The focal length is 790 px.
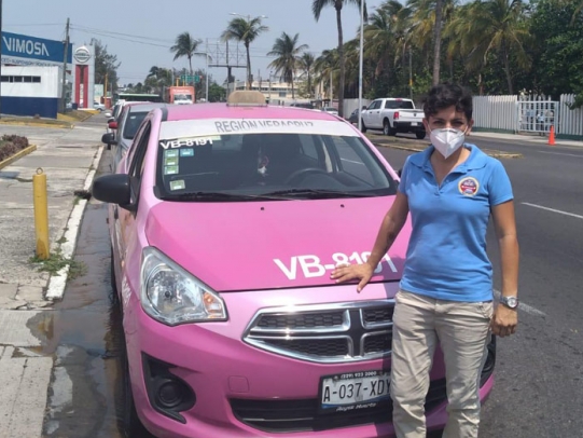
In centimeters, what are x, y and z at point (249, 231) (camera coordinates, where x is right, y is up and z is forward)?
(-21, -6, 398)

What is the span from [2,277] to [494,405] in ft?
16.0

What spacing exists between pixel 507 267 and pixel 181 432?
1601mm

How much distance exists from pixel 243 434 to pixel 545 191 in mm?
11514

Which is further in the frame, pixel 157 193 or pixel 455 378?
pixel 157 193

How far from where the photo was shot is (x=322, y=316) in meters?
3.47

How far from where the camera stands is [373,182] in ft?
16.4

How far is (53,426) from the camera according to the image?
4324 mm

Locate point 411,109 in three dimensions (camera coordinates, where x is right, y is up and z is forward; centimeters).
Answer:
(484, 442, 3185)

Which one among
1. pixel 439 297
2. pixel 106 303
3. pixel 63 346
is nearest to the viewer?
pixel 439 297

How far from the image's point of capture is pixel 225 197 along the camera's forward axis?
4.53 meters

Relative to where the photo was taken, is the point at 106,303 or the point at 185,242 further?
the point at 106,303

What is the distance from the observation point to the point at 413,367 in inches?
134

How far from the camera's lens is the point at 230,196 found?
4.55 meters

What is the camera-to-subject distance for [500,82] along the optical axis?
46.8m

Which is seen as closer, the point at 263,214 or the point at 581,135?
the point at 263,214

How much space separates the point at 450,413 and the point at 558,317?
308cm

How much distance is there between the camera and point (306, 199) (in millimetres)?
4601

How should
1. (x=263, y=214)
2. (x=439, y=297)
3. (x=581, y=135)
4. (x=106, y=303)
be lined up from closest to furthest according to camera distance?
(x=439, y=297), (x=263, y=214), (x=106, y=303), (x=581, y=135)

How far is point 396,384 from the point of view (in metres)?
3.44

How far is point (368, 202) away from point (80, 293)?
3.70 metres

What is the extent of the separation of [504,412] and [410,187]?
1.68 meters

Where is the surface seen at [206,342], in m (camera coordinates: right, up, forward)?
(-0.37, -0.53, 3.41)
